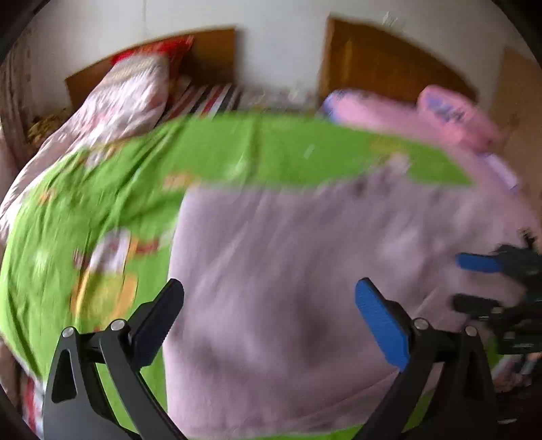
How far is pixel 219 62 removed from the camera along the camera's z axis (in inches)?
42.12

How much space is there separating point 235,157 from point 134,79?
1.019 meters

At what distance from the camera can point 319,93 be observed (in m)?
1.276

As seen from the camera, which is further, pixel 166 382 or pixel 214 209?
pixel 214 209

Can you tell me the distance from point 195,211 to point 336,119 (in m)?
1.148

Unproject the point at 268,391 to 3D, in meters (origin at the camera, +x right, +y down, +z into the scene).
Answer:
(-0.001, 0.111, 0.104)

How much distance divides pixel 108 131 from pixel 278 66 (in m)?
1.154

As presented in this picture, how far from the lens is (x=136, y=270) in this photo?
0.170 metres

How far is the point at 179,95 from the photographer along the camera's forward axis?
0.991 m

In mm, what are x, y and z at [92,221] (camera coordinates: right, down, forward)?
(-228, -1, 197)

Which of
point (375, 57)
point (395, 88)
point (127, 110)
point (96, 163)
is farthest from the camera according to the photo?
point (395, 88)

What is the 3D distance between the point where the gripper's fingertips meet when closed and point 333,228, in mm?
100

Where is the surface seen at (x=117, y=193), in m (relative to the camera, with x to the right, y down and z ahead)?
(-0.214, -0.041, 0.234)

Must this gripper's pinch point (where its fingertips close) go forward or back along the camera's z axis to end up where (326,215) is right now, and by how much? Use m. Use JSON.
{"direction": "forward", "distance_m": 0.075}

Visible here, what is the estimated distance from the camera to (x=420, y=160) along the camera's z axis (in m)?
0.369

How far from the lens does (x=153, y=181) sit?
252 millimetres

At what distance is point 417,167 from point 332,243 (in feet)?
1.052

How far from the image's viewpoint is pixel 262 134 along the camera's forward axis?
13.93 inches

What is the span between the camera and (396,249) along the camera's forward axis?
0.664 feet

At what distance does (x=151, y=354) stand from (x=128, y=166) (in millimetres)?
311

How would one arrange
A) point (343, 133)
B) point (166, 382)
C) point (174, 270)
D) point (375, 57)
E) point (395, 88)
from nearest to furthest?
point (166, 382)
point (174, 270)
point (343, 133)
point (375, 57)
point (395, 88)

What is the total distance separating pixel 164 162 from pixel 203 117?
180 millimetres

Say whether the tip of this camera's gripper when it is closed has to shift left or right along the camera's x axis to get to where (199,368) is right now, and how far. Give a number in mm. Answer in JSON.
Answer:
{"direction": "left", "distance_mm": 49}

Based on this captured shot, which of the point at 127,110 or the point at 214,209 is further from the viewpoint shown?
the point at 127,110

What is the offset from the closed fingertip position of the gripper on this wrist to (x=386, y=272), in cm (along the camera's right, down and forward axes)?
(11.8, 1.6, 5.3)

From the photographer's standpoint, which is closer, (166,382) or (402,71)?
(166,382)

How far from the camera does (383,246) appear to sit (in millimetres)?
204
